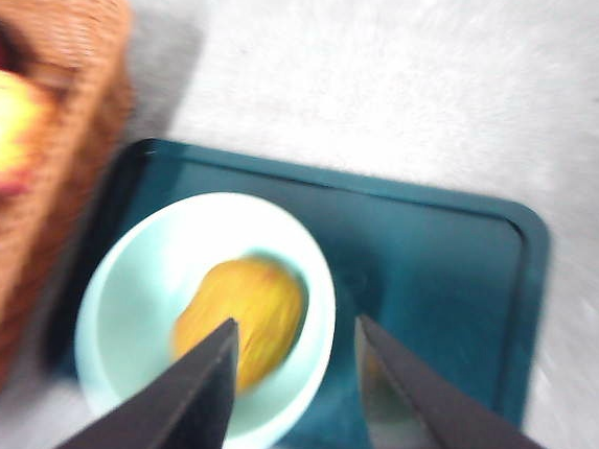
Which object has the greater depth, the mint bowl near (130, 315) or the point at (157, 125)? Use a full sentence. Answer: In terms of distance to the camera, between the mint bowl near (130, 315) and the point at (157, 125) the larger belongs to the point at (157, 125).
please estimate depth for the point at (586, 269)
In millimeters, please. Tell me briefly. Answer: The point at (586, 269) sits 245 mm from the camera.
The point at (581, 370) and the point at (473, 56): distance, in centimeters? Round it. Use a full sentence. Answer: The segment joining the point at (581, 370) and the point at (473, 56) has a length of 19 cm.
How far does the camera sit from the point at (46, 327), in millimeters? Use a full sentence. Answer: The point at (46, 327) appears at a camera distance of 295 mm.
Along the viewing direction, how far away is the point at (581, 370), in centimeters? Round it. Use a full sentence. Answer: From the lens, the point at (581, 370) is about 23 cm away.
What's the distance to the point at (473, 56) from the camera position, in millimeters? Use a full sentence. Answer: In this image, the depth of the point at (473, 56) is roughly 294 mm.
